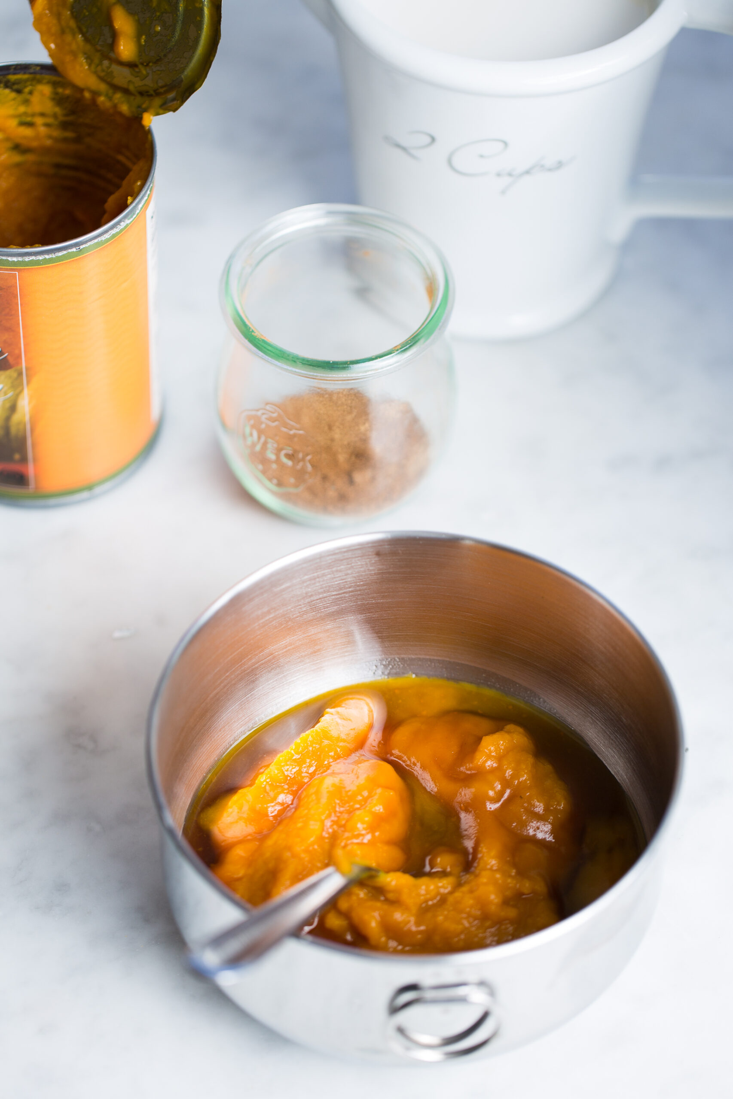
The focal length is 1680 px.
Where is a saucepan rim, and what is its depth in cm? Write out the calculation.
Location: (410, 957)
Edge pixels: (176, 645), (647, 865)
Apparent span = √((647 - 176)² + (865 - 645)²) = 520 px
Actual span ≈ 12.1 cm
Depth = focal length · actual span / apparent span = 1680 · 12.1 / 520 = 39.1 cm
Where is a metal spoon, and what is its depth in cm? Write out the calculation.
Location: (272, 921)
Edge pixels: (197, 969), (367, 866)
Apparent span = √((367 - 197)² + (969 - 866)²) = 199 px
Actual span ≈ 4.5 cm
Depth = focal length · actual span / apparent span = 1680 · 4.5 / 199 = 38.0 cm
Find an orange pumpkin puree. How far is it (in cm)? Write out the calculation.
Location: (420, 824)
Edge pixels: (209, 805), (635, 844)
Apparent span = √((635 - 209)² + (844 - 805)²) = 428 px
Actual span ≈ 11.6 cm
Depth = focal length · actual span / apparent span = 1680 · 11.6 / 428 = 45.5 cm
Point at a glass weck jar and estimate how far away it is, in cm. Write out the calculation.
Location: (334, 363)
Edge pixels: (327, 525), (342, 207)
Apparent span = √((342 - 327)² + (525 - 207)²) = 318 px
Actual span ≈ 10.2 cm
Depth = focal length · actual span / apparent span = 1680 · 10.2 / 318 = 53.9 cm
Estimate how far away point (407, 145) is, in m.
0.536
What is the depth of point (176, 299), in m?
0.607
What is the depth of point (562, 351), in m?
0.598
